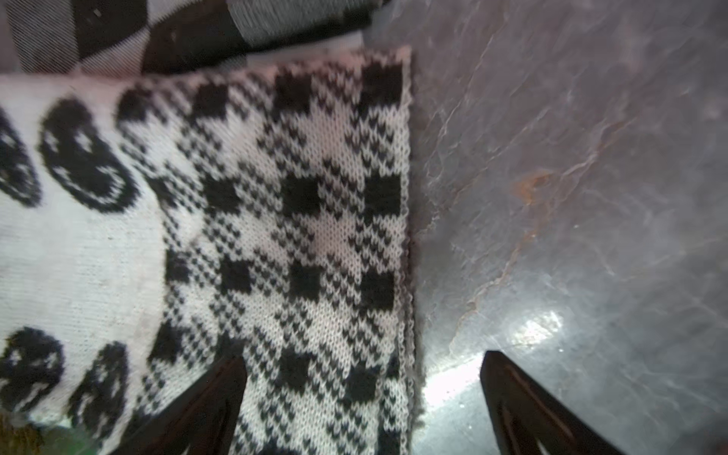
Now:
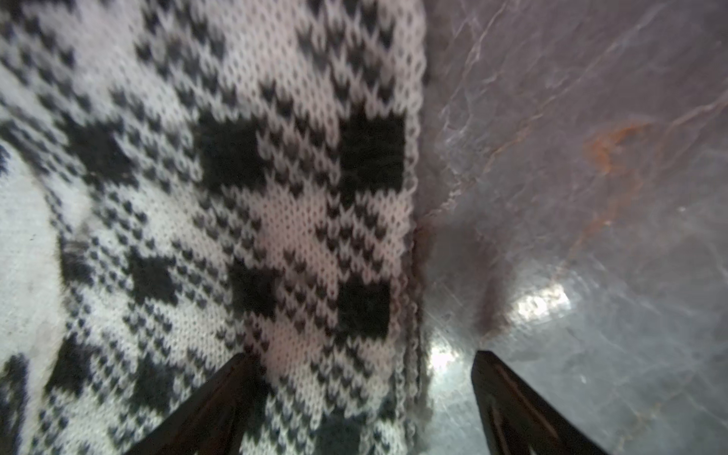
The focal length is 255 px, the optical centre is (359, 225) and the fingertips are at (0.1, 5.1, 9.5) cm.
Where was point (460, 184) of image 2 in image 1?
[439, 212]
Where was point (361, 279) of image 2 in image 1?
[376, 270]
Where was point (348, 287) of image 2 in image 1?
[367, 276]
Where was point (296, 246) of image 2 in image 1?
[335, 250]
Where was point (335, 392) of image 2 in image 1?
[359, 350]
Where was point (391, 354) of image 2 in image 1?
[395, 322]
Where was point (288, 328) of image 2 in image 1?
[326, 307]
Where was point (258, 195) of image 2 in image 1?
[314, 218]
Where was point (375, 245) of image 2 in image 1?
[384, 249]
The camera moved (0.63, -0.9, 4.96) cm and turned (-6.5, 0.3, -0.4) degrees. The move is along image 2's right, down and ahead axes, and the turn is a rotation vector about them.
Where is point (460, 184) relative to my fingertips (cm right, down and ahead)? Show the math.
Match in image 1: (439, 212)
Lens distortion: small, but non-square pixels can throw off triangulation
Estimated depth ≈ 10.3 cm
Right of the camera ≈ 4.1 cm
Down from the camera ≈ -1.5 cm
From the fingertips = (right, down, depth) - fingertips = (4.1, -1.5, 10.3) - (0.1, 5.1, 9.5) = (4.0, -6.6, 0.8) cm
Would the fingertips close on that exact spot? no
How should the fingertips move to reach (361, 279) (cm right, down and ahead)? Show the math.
Match in image 1: (376, 270)
Lens distortion: small
Corrected for the turn = (376, 270) rotated by (6.5, -0.3, 0.4) degrees = (374, 241)
Parallax in y = 241 - 279 = -38 px
Pixels from centre = 241 - 225 = 16 px
Depth = (focal length · move down - pixels from centre · move ahead) / parallax = (255 · (-0.9) - 16 · 4.96) / (-38) = (-229.5 - 79.36) / (-38) = -308.86 / (-38) = 8.1 cm
Right of the camera = (x - centre x) · depth / focal length = (361 - 359) · 8.1 / 255 = 0.1 cm
Down from the camera = (y - centre y) · depth / focal length = (279 - 225) · 8.1 / 255 = 1.7 cm
From the fingertips = (right, down, depth) - fingertips = (0.1, 1.7, 8.1) - (0.1, 5.1, 9.5) = (0.0, -3.4, -1.4) cm
Would the fingertips close on that exact spot? no
